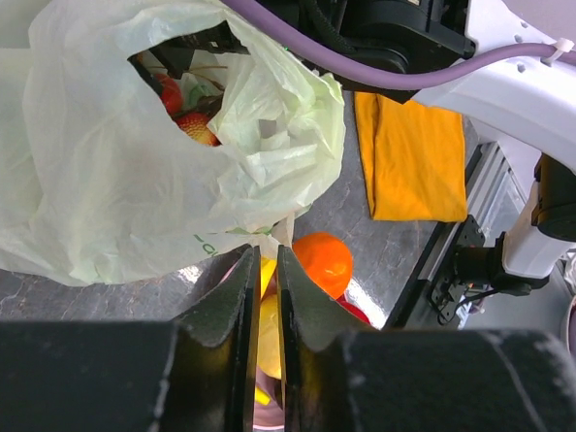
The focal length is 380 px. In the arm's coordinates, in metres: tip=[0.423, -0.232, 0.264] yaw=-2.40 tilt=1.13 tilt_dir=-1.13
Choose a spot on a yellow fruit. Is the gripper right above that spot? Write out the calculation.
Yellow fruit: pixel (270, 363)
Going straight down, the gripper lands at: (130, 263)
Gap right in the picture ≈ 0.125 m
Gap up in the picture ≈ -0.096 m
Picture right, in the arm's axes = (cos(yaw), sin(yaw)) = (cos(-2.40), sin(-2.40)) = (-0.737, -0.675)
Picture up, in the arm's axes = (-sin(yaw), cos(yaw)) = (0.675, -0.737)
Move = gap right × picture right + gap up × picture up = 0.125 × (-0.737, -0.675) + (-0.096) × (0.675, -0.737) = (-0.157, -0.014) m
Target = tip + move = (0.423, -0.232) + (-0.157, -0.014) = (0.266, -0.246) m
Length of the move = √((-0.157)² + (-0.014)²) = 0.158 m
Lined up (within 0.02 m)? 0.158 ≥ 0.02, so no
